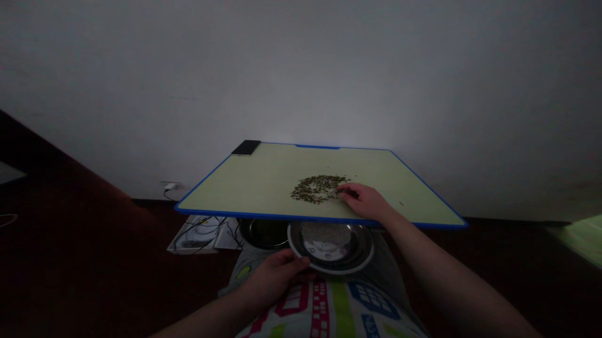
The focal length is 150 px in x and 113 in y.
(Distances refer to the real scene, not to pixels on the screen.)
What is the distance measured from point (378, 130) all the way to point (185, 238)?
121.4cm

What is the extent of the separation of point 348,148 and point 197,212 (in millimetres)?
583

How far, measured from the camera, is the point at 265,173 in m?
0.455

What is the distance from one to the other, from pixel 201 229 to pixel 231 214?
78.8 cm

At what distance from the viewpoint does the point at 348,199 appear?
33.0cm

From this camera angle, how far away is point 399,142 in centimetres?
61.1

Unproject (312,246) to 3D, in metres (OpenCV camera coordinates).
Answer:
(0.020, 0.221, 0.329)

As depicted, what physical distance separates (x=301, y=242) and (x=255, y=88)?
77.2 centimetres

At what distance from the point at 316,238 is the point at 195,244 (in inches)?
32.65

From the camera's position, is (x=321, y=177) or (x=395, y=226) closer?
(x=395, y=226)

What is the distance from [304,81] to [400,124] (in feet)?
1.460

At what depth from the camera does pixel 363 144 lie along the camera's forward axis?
2.078 ft

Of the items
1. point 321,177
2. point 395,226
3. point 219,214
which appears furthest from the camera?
point 321,177

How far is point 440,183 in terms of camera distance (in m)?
0.587

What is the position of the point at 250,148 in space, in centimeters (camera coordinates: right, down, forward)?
(-20.4, -11.3, 57.4)

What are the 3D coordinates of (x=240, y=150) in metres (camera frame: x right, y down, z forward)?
(-0.235, -0.097, 0.555)

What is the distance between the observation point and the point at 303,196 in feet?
1.222

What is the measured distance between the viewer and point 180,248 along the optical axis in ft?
2.508

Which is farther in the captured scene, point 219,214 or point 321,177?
point 321,177

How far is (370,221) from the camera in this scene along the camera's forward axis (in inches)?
12.43

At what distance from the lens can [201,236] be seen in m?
0.848

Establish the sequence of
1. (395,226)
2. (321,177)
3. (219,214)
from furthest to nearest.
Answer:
(321,177)
(219,214)
(395,226)
